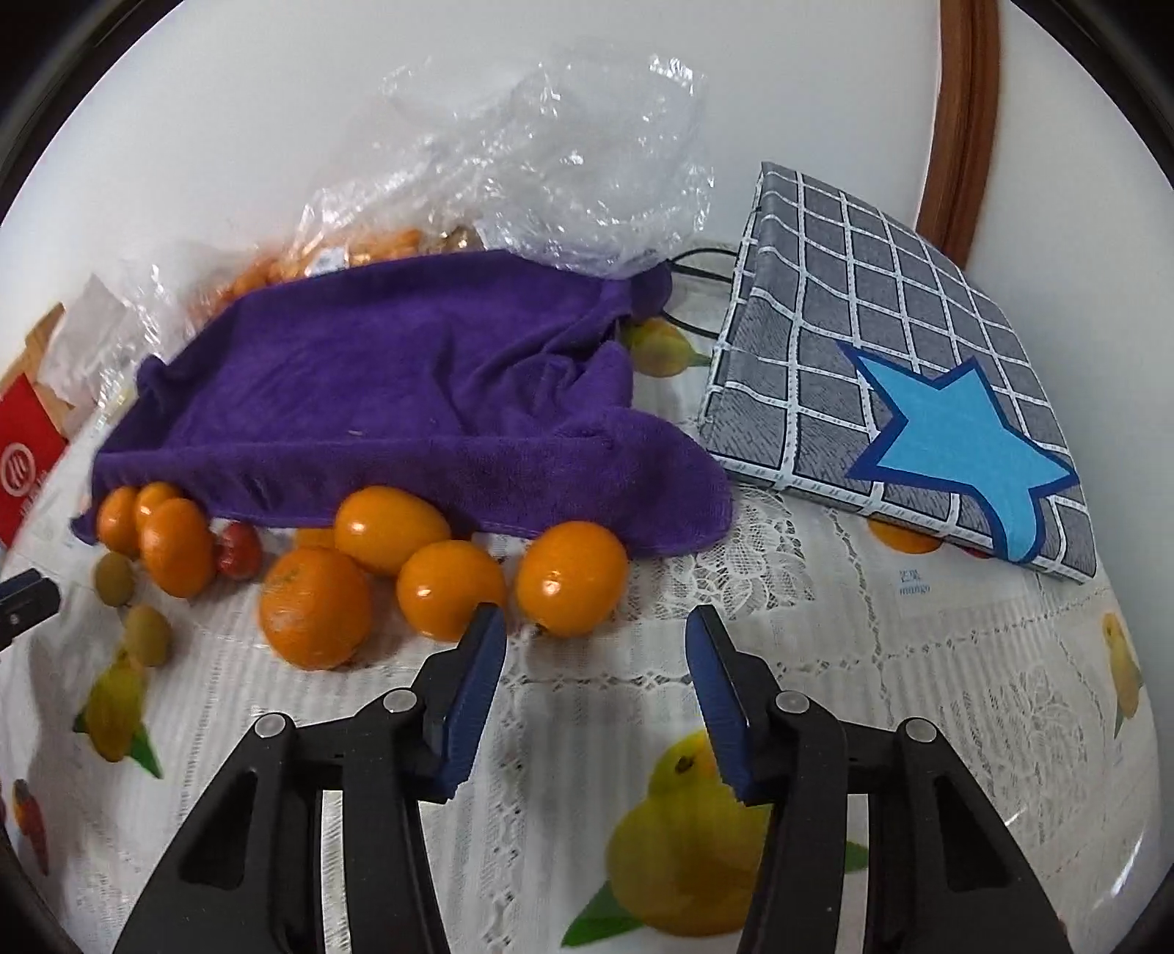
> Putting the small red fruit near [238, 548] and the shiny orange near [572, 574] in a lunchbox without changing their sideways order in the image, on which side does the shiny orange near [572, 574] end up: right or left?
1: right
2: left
1
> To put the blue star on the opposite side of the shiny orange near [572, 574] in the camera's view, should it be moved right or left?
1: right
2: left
2
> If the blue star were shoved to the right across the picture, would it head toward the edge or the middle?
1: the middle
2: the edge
2
